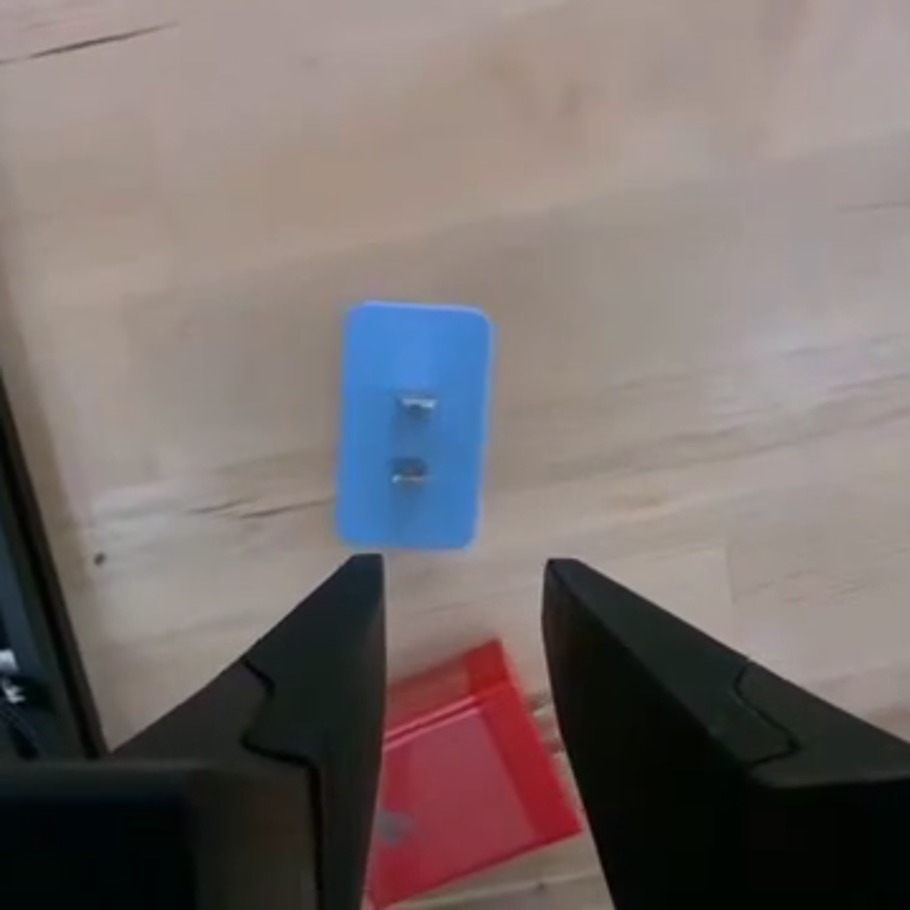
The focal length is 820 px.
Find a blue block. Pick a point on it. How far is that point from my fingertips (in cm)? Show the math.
Where the fingertips would meet: pixel (464, 607), depth: about 11.0 cm
Blue block: pixel (418, 350), depth: about 15.8 cm
Ahead = object depth - fingertip depth = 15.8 - 11.0 = 4.8 cm
Right of the fingertips: about -0.4 cm
Down from the fingertips: about -4.1 cm
Straight-line distance = sqrt(ahead^2 + right^2 + down^2) = sqrt(4.8^2 + (-0.4)^2 + (-4.1)^2) = 6.3 cm
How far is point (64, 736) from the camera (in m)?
0.21
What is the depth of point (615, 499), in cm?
21.7
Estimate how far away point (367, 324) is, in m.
0.16
